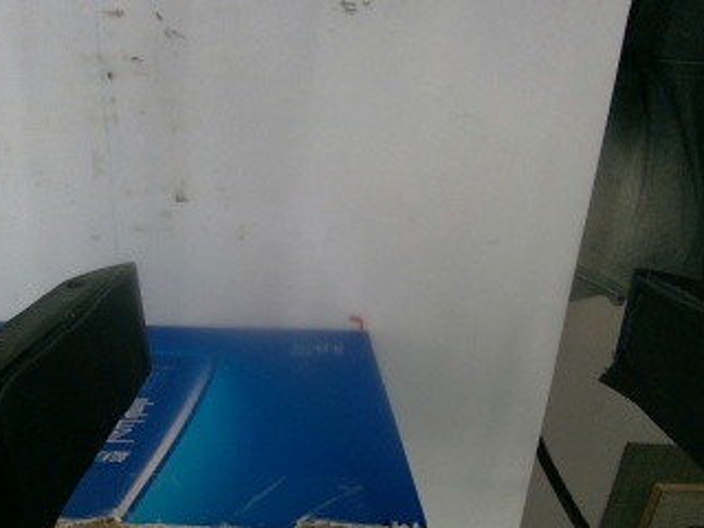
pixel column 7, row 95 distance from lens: 0.254 m.
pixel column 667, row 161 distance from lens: 0.433 m.
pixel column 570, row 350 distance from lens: 1.170 m.
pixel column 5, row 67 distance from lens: 0.250 m.
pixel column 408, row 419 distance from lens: 0.345 m.
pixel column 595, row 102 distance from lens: 0.293 m.
